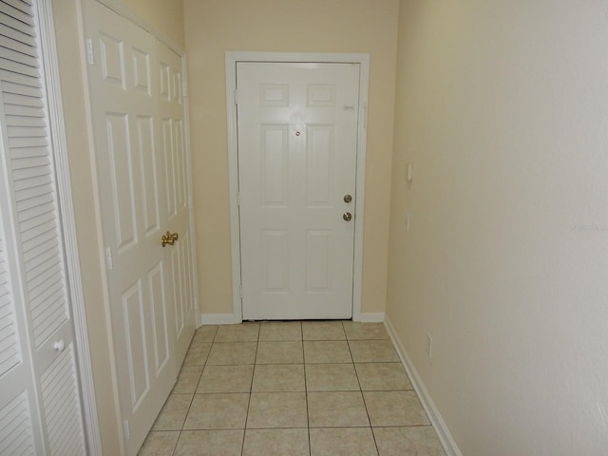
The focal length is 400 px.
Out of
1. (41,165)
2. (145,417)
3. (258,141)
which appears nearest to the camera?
(41,165)

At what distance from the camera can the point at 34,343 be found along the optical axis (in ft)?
3.90

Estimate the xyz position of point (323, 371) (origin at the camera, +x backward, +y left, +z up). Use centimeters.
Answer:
(-261, -13, -94)

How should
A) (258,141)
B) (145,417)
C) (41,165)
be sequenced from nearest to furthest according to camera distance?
(41,165)
(145,417)
(258,141)

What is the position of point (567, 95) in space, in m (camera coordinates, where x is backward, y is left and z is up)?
(-1.07, -0.71, 0.35)

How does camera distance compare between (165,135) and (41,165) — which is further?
(165,135)

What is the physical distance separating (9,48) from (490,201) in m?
1.61

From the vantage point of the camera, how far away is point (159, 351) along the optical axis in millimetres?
2184

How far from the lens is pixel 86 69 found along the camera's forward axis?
145 cm

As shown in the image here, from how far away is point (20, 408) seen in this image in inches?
44.2

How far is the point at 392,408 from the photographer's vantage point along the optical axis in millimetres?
2256

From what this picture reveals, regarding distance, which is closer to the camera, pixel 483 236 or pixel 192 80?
pixel 483 236

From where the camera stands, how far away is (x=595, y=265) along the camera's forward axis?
98cm

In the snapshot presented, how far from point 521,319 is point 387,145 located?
1.96 m

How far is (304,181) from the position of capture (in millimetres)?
3074

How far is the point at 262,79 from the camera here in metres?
2.92

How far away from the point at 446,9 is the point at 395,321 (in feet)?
6.65

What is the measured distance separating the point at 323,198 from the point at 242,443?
5.82 ft

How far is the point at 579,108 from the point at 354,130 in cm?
205

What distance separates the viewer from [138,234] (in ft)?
6.22

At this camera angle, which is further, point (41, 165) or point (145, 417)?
point (145, 417)

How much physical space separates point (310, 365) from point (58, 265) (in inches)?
70.1

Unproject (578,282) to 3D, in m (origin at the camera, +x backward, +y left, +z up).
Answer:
(-1.04, -0.71, -0.14)
